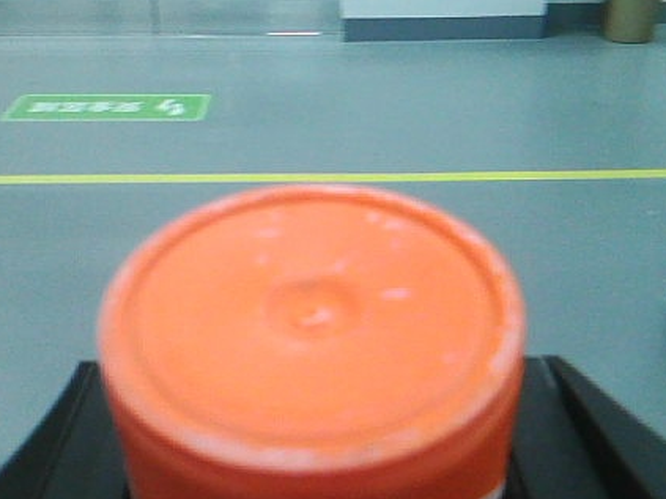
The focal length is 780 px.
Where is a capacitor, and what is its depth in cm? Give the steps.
Position in the image: (310, 320)
Opposite edges: (106, 394), (518, 394)
Span in pixels = 518 - 106 = 412 px
Physical span: about 4.2 cm
Depth = focal length * physical span / span in pixels = 780 * 4.2 / 412 = 8.0 cm
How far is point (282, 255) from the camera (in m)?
0.090
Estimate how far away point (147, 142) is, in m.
2.652
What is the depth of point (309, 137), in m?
2.647
